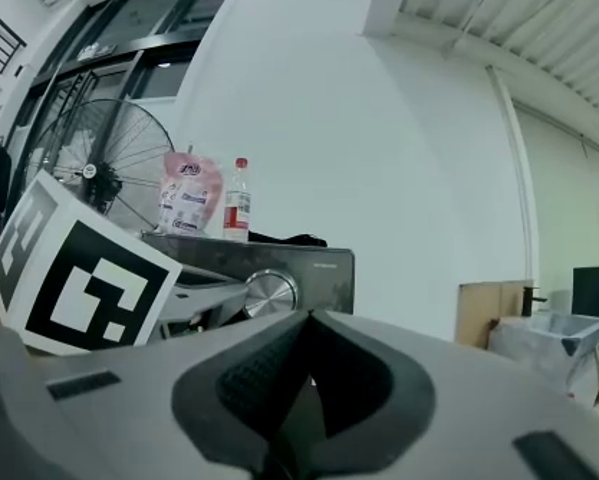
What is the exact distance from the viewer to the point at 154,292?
9.5 centimetres

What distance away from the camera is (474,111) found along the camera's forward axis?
1036 millimetres

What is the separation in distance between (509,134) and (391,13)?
3.861 feet

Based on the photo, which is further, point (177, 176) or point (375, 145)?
point (375, 145)

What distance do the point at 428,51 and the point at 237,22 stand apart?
1445 mm

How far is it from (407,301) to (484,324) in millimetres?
510

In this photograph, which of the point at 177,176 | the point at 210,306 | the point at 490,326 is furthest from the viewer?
the point at 490,326

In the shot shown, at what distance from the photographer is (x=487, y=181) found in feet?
3.317

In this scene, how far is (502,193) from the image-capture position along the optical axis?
3.306ft

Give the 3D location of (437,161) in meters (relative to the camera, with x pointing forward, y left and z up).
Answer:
(1.018, -0.769, 0.420)

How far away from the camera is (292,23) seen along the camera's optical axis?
3.543 feet

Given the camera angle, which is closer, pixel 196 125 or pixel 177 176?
pixel 177 176

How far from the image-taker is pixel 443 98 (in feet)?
3.411

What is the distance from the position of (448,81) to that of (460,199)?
0.873 meters

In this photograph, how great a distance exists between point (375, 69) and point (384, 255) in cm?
113.3

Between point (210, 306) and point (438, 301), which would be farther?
point (438, 301)

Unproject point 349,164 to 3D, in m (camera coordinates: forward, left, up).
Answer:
(1.022, -0.252, 0.376)

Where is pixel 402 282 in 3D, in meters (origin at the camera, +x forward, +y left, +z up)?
(0.992, -0.497, -0.216)

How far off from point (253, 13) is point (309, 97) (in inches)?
38.47

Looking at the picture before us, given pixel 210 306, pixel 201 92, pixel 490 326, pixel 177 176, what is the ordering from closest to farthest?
pixel 210 306 → pixel 177 176 → pixel 490 326 → pixel 201 92

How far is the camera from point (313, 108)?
104.0cm

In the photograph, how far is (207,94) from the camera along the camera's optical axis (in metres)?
1.062

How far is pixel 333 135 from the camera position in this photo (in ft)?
3.382
